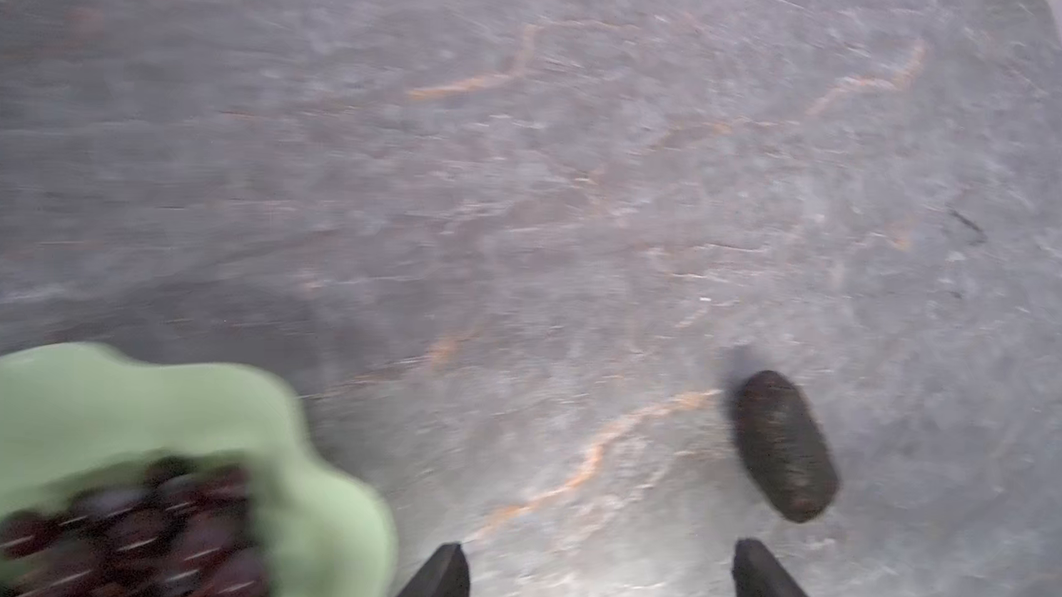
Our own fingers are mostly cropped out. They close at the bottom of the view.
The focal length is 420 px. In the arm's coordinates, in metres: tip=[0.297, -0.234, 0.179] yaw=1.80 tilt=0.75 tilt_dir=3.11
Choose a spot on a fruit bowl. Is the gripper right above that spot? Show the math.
Fruit bowl: at (111, 406)
Going straight down, the gripper lands at: (520, 495)
Offset right in the picture ≈ -0.182 m
Offset up in the picture ≈ 0.043 m
Picture right, in the arm's axes = (cos(yaw), sin(yaw)) = (cos(1.80), sin(1.80)) = (-0.227, 0.974)
Picture up, in the arm's axes = (-sin(yaw), cos(yaw)) = (-0.974, -0.227)
Move = offset right × picture right + offset up × picture up = -0.182 × (-0.227, 0.974) + 0.043 × (-0.974, -0.227) = (-0.001, -0.187) m
New position = tip + move = (0.297, -0.234) + (-0.001, -0.187) = (0.296, -0.421) m
Distance to move = √((-0.001)² + (-0.187)²) = 0.187 m
Lined up (within 0.02 m)? 0.187 ≥ 0.02, so no
